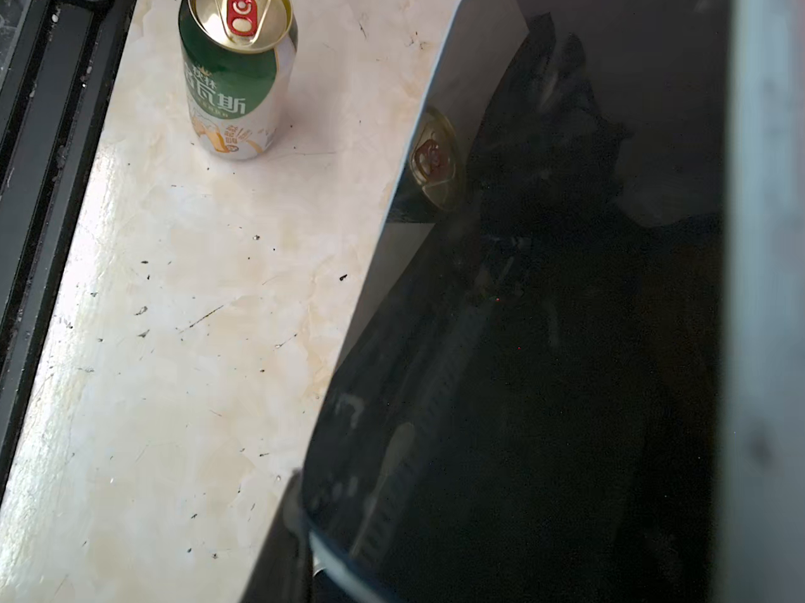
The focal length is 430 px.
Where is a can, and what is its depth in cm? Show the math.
Pixel: (238, 28)
Endpoints: (184, 64), (295, 51)
Apparent size = √((295 − 184)² + (64 − 51)²) = 112 px
Actual size ≈ 6.2 cm
Distance = focal length × actual size ÷ apparent size = 430 × 6.2 ÷ 112 = 23.8 cm
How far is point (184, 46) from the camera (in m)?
0.232
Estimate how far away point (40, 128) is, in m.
0.292
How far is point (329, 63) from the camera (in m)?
0.366
